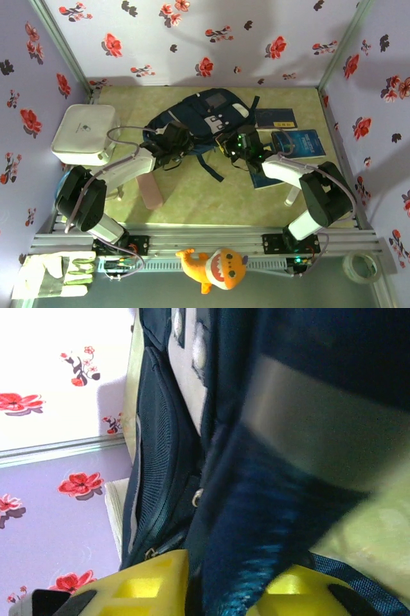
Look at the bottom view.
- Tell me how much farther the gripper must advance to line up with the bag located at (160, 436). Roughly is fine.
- 0.12 m
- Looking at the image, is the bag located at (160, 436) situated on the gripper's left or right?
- left
